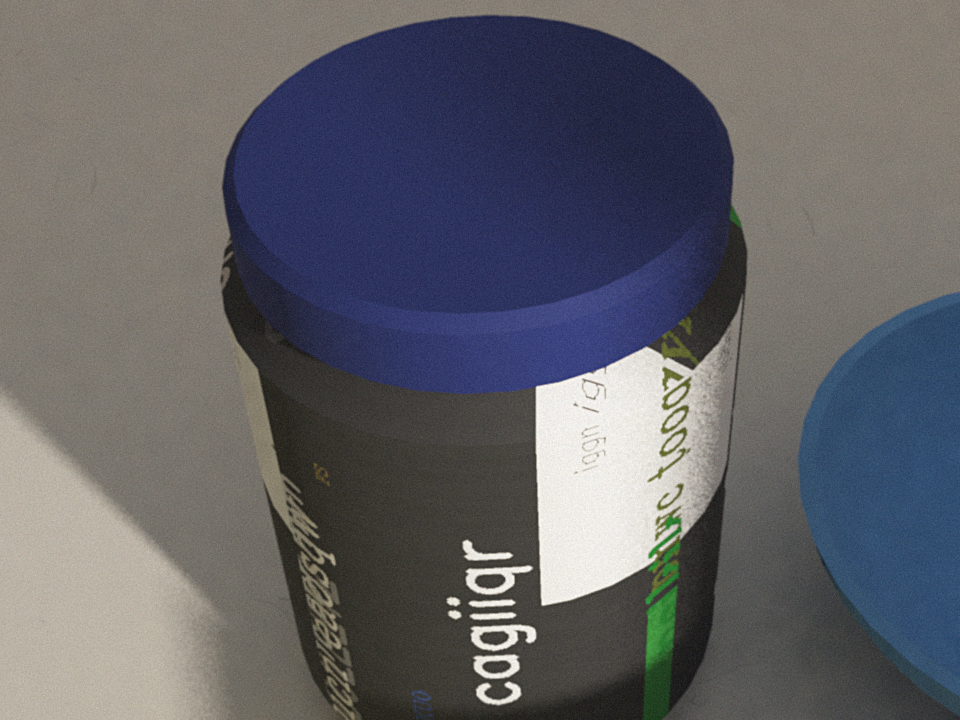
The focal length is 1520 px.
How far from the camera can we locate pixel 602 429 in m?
0.212

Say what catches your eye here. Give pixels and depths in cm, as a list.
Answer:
- jar [490,366]: 20.3 cm

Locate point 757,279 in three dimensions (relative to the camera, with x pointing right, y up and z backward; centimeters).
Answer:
(6.8, 2.0, -37.2)

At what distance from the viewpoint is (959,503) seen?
0.314 meters

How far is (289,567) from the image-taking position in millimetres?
263

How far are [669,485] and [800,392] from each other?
122 millimetres

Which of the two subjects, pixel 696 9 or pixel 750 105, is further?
pixel 696 9

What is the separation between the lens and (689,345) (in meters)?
0.218

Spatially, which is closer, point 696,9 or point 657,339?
point 657,339

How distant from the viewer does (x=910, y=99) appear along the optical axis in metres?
0.421

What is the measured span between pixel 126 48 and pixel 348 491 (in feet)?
0.899

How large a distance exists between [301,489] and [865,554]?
0.394ft

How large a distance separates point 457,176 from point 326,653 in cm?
9.6

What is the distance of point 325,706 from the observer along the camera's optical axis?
0.292m

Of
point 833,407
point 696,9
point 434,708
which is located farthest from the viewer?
point 696,9

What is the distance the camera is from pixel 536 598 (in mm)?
235

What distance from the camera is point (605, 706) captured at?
26.2 cm

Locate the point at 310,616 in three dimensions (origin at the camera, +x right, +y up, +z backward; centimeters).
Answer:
(-3.0, -4.5, -26.5)
